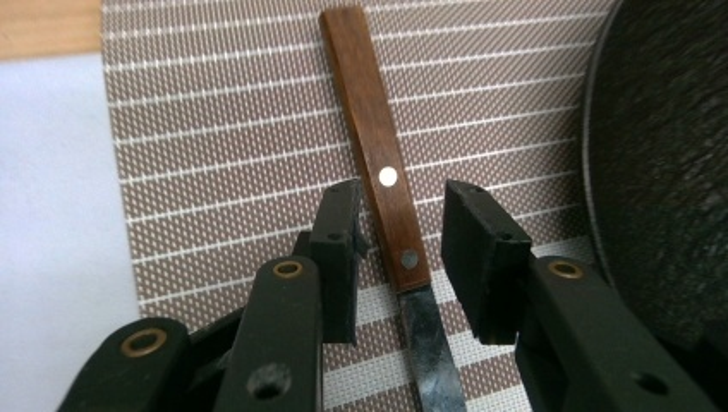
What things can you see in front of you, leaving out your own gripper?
I can see a wooden-handled tool with a metal blade, a striped placemat, a dark curved object, a plain white sheet-like item and a bit of light wooden surface.

What is the distance between the camera and the brown wooden handle seen at x=370, y=129? (in m)
0.125 meters.

Please report the distance between the lens and the striped placemat seen at x=213, y=129. (in m)
0.126 meters.

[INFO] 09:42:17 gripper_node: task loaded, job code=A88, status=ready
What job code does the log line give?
The log line gives the job code A88.

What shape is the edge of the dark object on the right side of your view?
Its visible edge is curved, like part of a circle.

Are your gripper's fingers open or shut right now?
My gripper's fingers are open, with a gap between them.

